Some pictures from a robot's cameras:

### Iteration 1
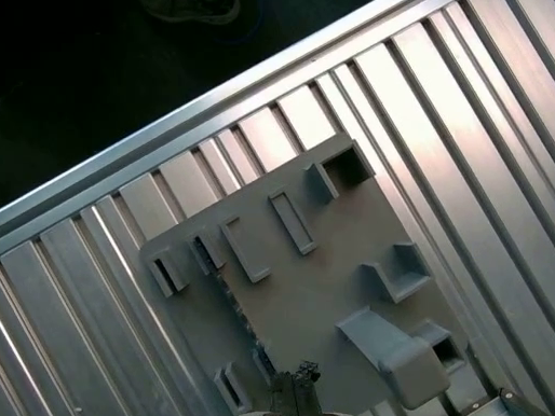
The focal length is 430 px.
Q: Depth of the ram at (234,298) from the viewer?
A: 0.354 m
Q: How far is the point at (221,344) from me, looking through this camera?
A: 0.359 m
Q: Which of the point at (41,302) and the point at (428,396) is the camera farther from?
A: the point at (41,302)

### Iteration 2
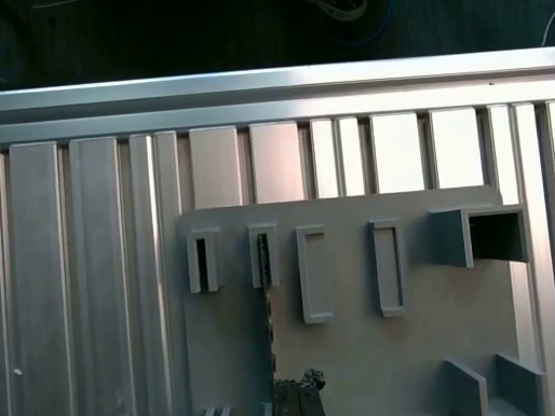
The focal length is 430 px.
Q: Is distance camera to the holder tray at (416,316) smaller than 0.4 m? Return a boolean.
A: true
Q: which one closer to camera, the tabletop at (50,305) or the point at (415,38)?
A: the tabletop at (50,305)

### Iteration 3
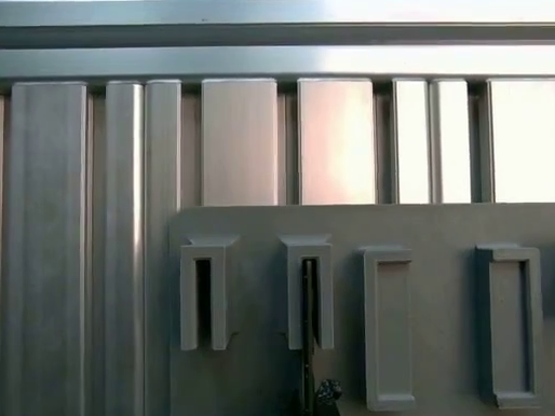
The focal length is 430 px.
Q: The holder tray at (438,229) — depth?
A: 0.170 m
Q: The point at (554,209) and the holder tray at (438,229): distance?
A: 0.050 m
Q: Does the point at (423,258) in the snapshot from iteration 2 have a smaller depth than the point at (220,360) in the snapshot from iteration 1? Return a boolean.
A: true
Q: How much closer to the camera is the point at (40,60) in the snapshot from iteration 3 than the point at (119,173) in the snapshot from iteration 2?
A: 0.104 m
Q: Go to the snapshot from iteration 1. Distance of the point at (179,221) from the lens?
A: 0.370 m
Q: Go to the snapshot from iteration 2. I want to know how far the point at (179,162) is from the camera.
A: 0.278 m
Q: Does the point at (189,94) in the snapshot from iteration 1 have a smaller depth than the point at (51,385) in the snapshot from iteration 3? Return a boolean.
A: false
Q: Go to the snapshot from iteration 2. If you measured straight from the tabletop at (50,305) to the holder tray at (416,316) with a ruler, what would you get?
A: 0.233 m
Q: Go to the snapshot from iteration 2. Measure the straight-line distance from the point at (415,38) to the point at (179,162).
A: 1.030 m
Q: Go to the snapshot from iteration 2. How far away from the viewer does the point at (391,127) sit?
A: 0.285 m
